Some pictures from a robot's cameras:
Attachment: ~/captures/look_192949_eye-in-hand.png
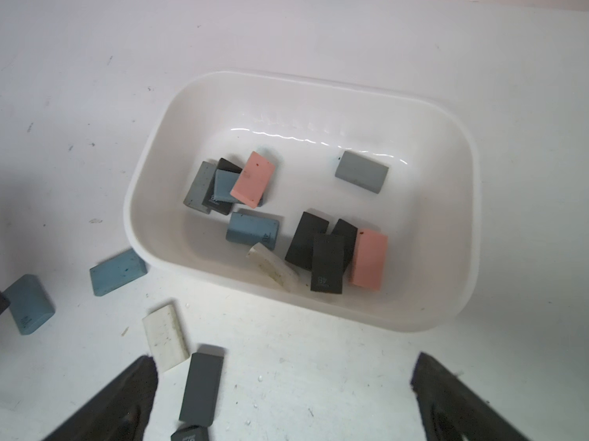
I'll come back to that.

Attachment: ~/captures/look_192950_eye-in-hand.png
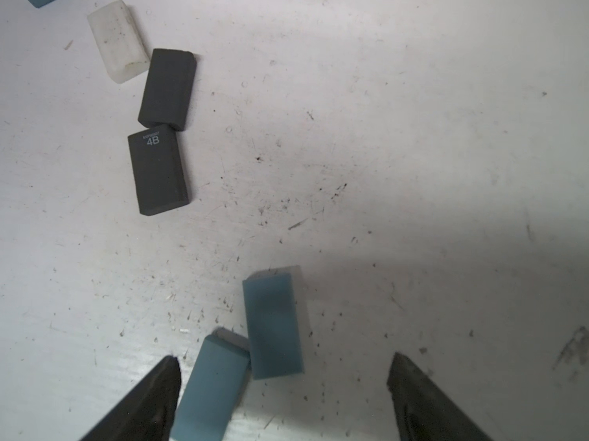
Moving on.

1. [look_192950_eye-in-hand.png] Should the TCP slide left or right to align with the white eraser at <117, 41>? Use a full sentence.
To center on the white eraser at <117, 41>, the arm must translate left.
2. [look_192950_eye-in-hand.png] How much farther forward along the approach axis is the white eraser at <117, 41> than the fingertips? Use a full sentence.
Measured along the approach axis, the fingertips are short of the white eraser at <117, 41> by 13 cm.
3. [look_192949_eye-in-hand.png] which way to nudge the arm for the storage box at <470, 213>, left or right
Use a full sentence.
Relative to the gripper, the storage box at <470, 213> is on the right.
